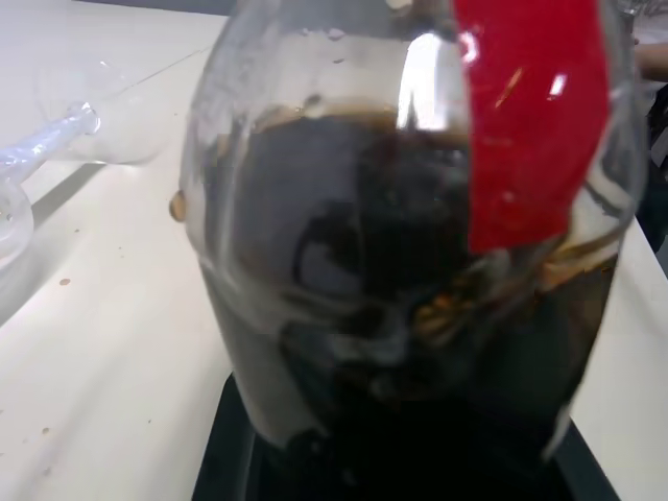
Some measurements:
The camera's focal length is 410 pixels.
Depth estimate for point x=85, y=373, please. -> Estimated at 15.7cm.
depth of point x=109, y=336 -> Approximately 17.0cm.
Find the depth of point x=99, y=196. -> Its depth is about 24.5cm.
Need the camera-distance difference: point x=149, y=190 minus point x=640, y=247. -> 3.5cm behind.
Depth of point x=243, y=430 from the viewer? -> I'd estimate 6.8cm.
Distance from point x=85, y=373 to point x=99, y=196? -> They're about 12.7cm apart.
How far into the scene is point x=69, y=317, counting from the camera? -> It's roughly 17.6cm from the lens.
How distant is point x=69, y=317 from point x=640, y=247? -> Somewhere around 28.1cm.
